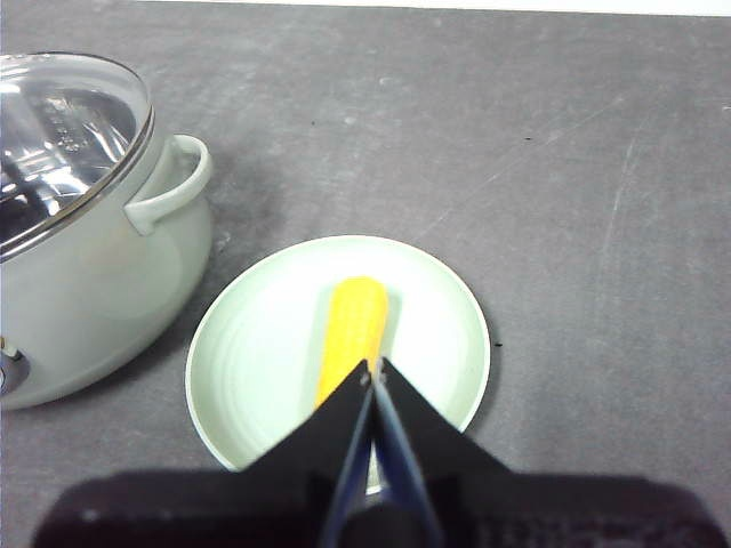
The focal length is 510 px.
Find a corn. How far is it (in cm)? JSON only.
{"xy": [352, 325], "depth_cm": 33.5}
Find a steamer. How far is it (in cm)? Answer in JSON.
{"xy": [104, 275], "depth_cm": 30.4}
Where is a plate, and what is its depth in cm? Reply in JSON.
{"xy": [252, 355], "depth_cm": 36.8}
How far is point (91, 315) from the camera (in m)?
0.308
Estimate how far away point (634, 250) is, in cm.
41.0
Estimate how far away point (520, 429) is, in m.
0.325
